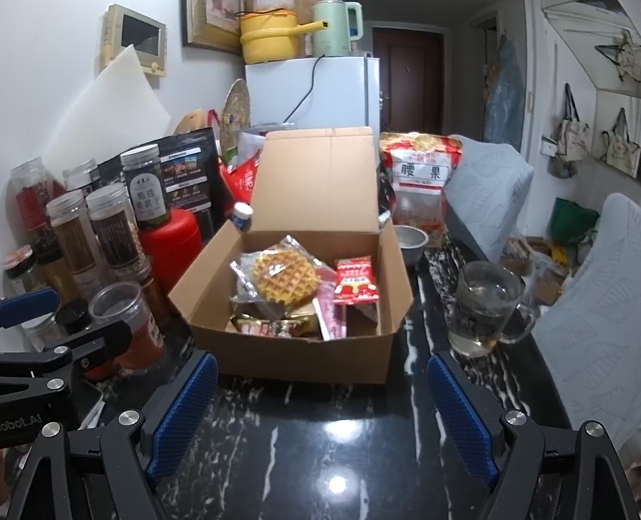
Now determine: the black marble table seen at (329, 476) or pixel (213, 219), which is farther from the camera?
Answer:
Pixel (213, 219)
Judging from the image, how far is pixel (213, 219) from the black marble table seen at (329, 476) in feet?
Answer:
1.5 ft
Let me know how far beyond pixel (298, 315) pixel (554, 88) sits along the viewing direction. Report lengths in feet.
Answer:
3.0 ft
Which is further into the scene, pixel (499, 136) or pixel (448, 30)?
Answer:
Pixel (448, 30)
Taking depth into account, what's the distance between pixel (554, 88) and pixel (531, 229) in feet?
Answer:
3.5 ft
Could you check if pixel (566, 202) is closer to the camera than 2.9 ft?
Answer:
No
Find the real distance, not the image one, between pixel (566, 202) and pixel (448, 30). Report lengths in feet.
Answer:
8.7 ft
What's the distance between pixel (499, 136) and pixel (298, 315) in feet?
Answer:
7.0 ft
